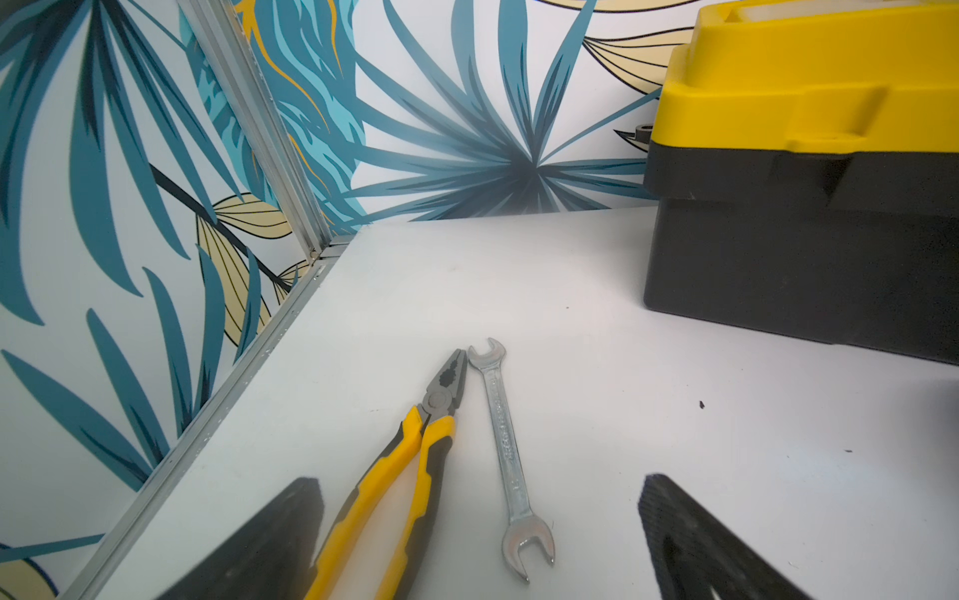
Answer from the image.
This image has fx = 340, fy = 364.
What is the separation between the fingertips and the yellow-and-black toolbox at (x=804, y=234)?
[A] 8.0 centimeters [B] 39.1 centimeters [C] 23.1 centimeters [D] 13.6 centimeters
C
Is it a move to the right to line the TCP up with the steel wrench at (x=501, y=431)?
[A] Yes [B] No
A
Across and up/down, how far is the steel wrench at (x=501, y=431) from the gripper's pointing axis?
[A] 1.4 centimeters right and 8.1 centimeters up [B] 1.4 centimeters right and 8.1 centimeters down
B
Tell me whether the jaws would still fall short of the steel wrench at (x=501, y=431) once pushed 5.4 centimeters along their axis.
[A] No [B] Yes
B
